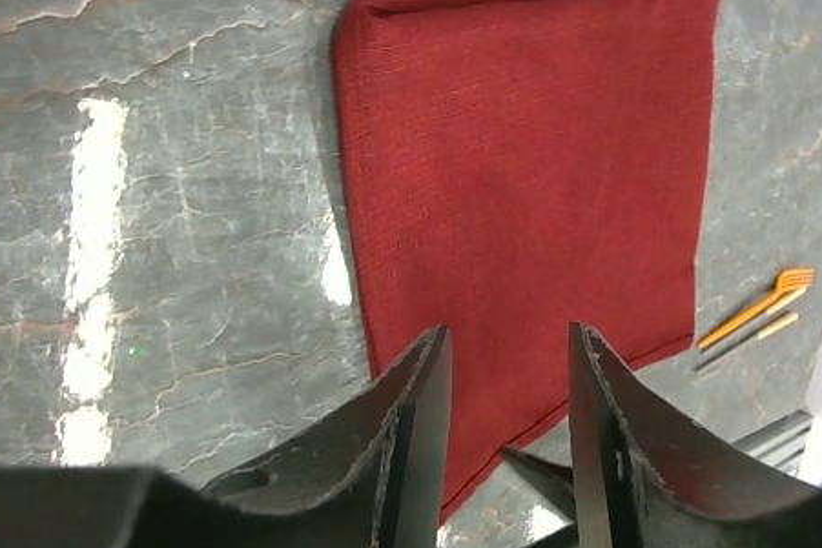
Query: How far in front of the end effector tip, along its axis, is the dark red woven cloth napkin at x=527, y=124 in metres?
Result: Close to 0.183 metres.
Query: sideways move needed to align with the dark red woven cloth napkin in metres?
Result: About 0.008 metres right.
